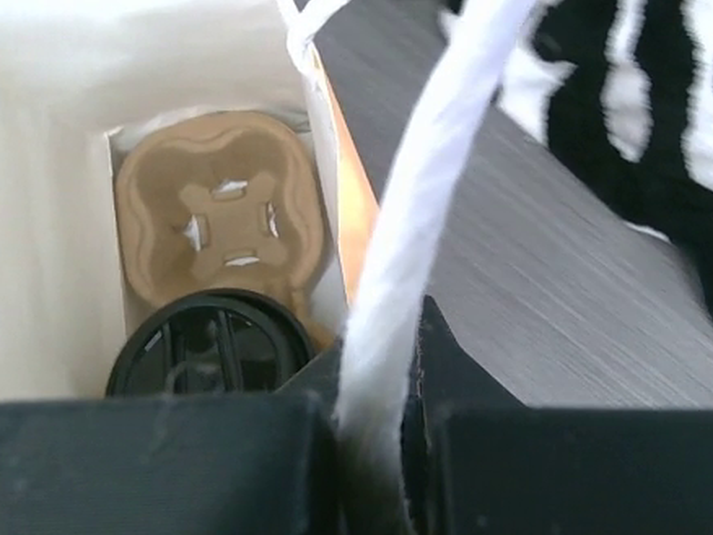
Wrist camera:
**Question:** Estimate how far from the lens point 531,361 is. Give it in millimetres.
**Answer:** The camera is 388 mm from point 531,361.

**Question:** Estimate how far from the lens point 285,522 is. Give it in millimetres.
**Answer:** The camera is 39 mm from point 285,522.

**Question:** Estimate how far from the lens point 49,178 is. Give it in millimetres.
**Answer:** The camera is 277 mm from point 49,178.

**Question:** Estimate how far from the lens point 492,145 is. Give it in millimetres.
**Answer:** The camera is 400 mm from point 492,145.

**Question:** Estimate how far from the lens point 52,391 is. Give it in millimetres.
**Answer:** The camera is 264 mm from point 52,391.

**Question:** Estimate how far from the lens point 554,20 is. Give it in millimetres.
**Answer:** The camera is 331 mm from point 554,20.

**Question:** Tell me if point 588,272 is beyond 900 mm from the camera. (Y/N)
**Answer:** N.

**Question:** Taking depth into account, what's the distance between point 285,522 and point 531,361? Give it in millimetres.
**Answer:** Around 369 mm.

